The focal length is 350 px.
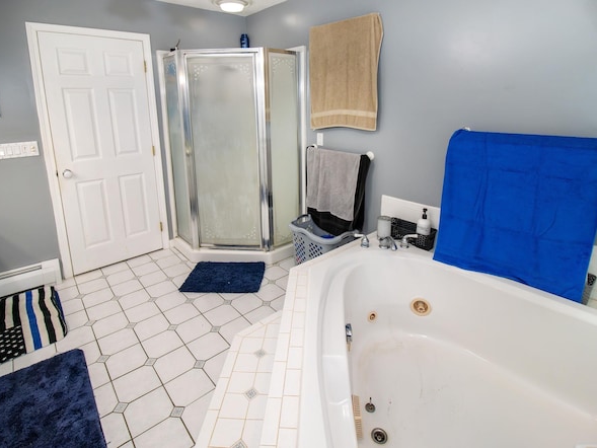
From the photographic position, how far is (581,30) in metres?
1.51

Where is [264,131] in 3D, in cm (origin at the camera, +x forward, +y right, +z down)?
(298, -29, -78)

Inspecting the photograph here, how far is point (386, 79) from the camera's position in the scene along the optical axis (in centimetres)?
232

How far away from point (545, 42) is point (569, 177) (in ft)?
2.09

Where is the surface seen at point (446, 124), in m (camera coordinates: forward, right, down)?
(2.08, 0.87, -0.58)

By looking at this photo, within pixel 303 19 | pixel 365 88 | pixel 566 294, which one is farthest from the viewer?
pixel 303 19

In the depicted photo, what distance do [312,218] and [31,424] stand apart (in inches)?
86.2

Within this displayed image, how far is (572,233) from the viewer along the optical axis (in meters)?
1.55

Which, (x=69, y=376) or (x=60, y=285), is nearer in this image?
(x=69, y=376)

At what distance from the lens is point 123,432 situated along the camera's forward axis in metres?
1.62

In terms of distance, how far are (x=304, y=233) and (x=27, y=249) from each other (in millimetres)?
2189

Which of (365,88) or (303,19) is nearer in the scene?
(365,88)

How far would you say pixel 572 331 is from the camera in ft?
5.09

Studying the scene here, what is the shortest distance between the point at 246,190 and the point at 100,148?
1.27m

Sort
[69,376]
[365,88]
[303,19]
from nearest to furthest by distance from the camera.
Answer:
[69,376] → [365,88] → [303,19]

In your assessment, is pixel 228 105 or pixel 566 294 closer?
pixel 566 294

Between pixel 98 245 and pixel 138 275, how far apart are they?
46cm

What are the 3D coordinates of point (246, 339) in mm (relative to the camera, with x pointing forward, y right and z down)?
(2009, -293, 652)

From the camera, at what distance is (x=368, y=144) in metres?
2.57

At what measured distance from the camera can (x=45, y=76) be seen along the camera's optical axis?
2.63 meters

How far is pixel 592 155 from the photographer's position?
1458 millimetres

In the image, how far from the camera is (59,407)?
175 cm

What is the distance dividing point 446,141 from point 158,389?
212cm
